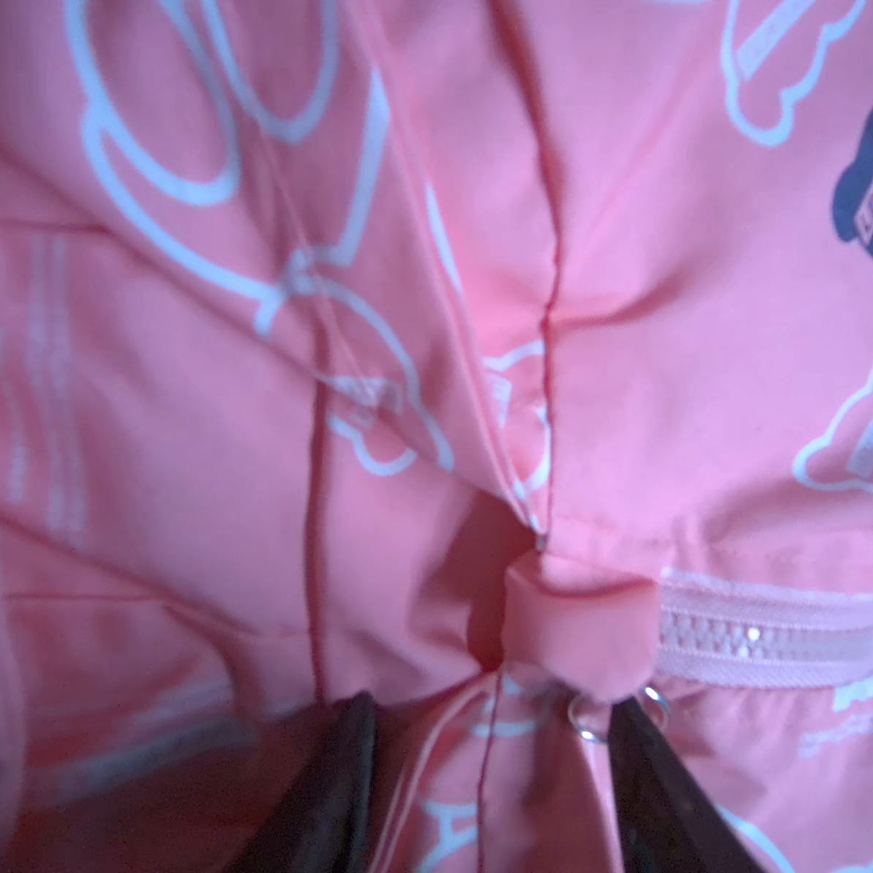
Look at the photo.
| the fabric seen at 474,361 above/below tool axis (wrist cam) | 0.063 m up |
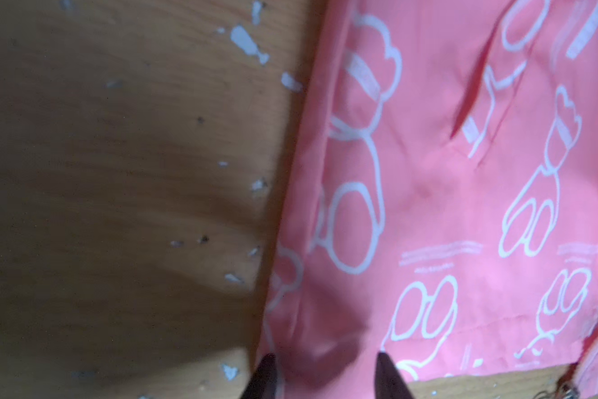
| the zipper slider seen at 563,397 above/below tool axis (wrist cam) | 0.121 m down |
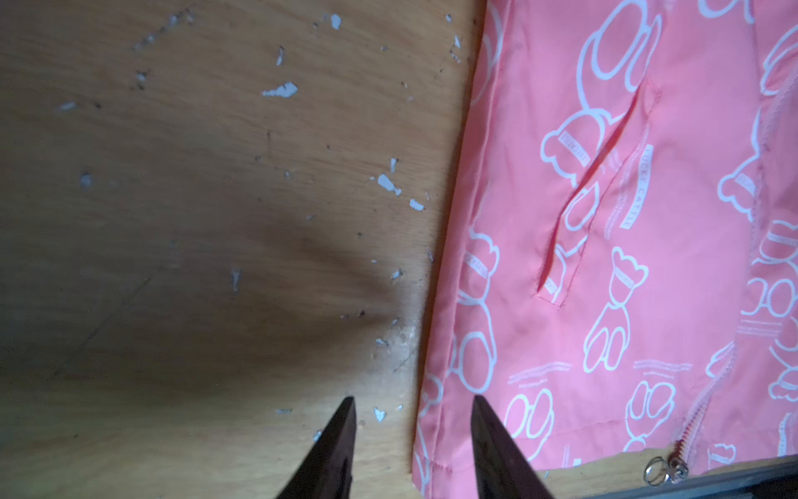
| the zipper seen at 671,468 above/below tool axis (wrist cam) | 0.142 m down |
